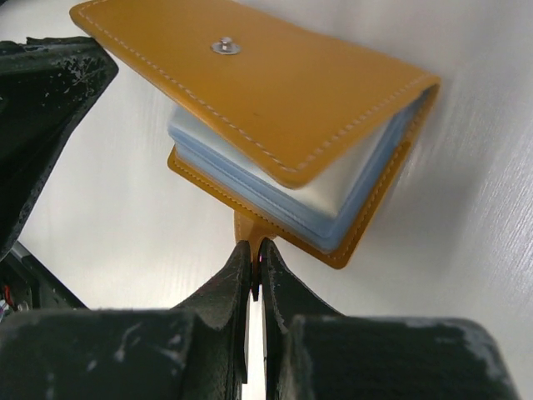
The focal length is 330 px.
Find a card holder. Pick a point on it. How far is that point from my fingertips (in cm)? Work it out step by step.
Where the fingertips would meet: at (258, 247), depth ≈ 14.9 cm
Card holder: at (295, 127), depth ≈ 7.9 cm
Ahead = object depth − fingertip depth = 7.9 − 14.9 = -7.0 cm
Right of the fingertips ≈ 1.1 cm
Down from the fingertips ≈ -3.8 cm
Straight-line distance = √(ahead² + right² + down²) = √((-7.0)² + 1.1² + (-3.8)²) = 8.0 cm
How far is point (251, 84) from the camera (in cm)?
8.9
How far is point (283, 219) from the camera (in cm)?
12.7
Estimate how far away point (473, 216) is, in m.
0.115
